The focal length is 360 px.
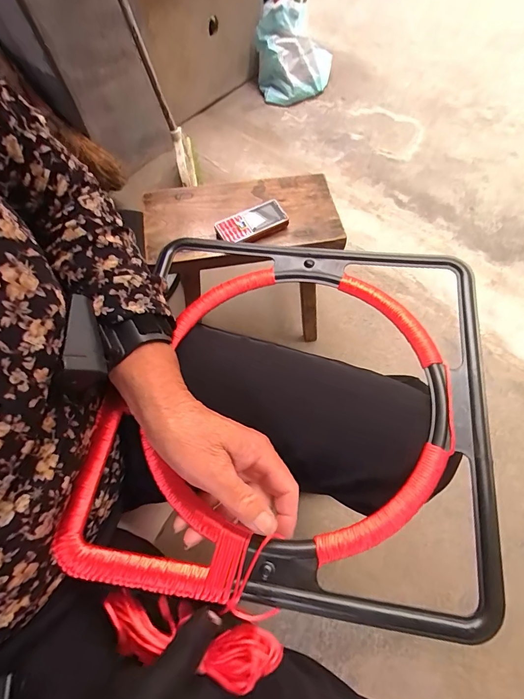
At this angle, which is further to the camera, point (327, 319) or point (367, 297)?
point (327, 319)

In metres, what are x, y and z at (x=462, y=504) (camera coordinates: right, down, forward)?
(0.412, 0.318, 0.715)

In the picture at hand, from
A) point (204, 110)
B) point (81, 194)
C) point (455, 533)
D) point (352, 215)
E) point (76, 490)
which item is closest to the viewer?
point (76, 490)

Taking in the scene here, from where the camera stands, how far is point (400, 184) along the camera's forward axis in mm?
1307

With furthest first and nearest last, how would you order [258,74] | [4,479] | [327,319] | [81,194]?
[258,74] → [327,319] → [81,194] → [4,479]

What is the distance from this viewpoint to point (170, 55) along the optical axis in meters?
1.195

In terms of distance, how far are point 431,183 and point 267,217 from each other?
0.853 metres

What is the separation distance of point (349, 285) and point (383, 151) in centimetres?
123.3

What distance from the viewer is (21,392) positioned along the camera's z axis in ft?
0.724

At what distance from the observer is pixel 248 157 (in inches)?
50.92

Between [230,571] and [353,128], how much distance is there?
63.56 inches

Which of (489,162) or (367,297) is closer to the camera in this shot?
(367,297)

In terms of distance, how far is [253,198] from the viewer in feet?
2.366

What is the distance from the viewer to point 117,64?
98.8 centimetres

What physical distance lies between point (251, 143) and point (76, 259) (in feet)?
4.079

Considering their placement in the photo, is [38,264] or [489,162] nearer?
[38,264]

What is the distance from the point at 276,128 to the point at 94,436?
1450 millimetres

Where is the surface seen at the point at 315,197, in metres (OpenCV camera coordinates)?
(0.107, -0.300, 0.724)

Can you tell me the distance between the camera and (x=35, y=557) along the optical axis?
0.825 feet

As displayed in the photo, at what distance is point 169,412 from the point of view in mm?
268

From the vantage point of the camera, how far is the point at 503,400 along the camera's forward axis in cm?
83.7

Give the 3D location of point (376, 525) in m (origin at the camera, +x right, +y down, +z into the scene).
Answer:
(0.086, 0.133, 0.265)

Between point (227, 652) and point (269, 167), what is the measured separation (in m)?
1.331
